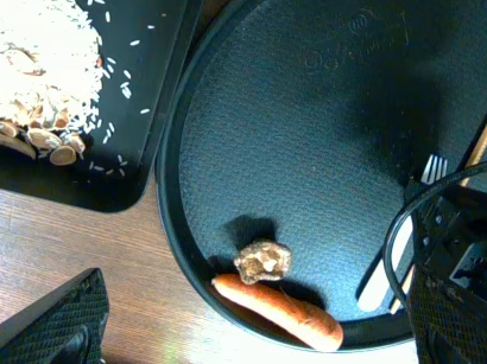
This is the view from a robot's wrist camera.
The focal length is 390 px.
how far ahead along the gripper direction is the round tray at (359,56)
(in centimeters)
22.5 cm
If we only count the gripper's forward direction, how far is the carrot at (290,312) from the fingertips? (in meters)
0.166 m
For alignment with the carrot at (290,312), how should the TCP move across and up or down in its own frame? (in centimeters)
2.6 cm to the right, 19.9 cm down
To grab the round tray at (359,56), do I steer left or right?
right
